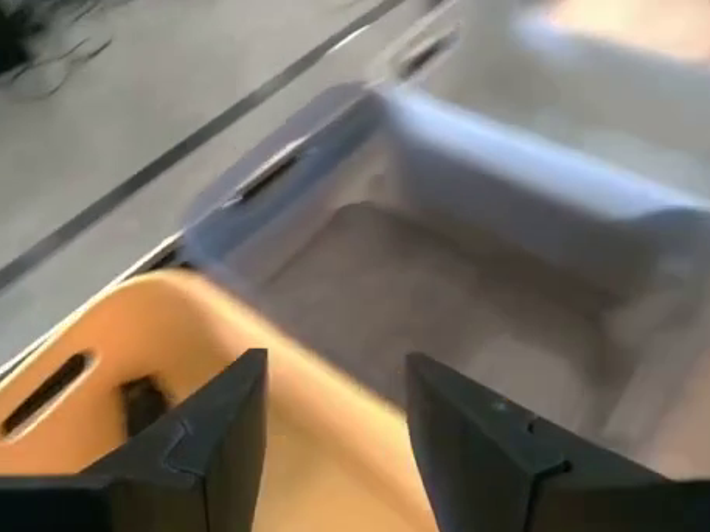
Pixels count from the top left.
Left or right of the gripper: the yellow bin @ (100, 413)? Left
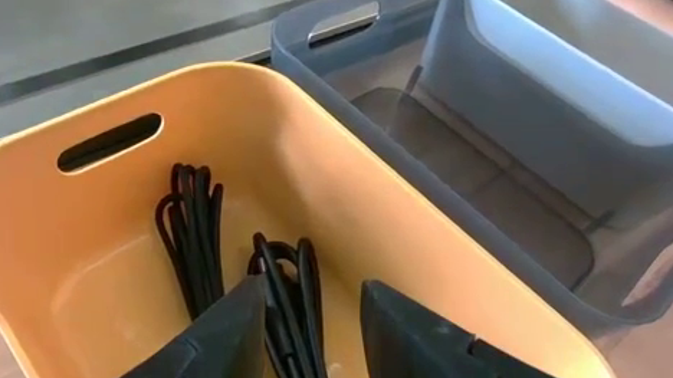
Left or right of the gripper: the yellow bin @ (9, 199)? Left
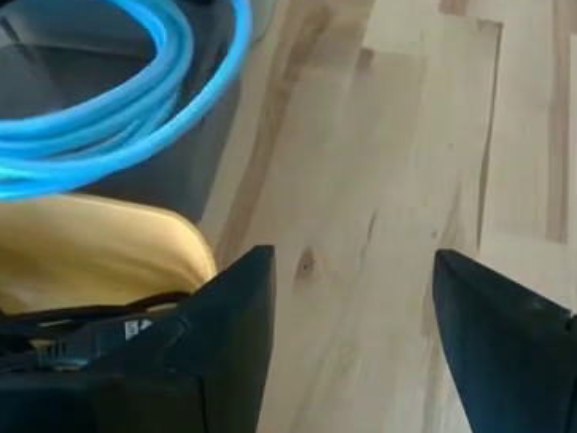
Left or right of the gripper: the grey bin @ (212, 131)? Left
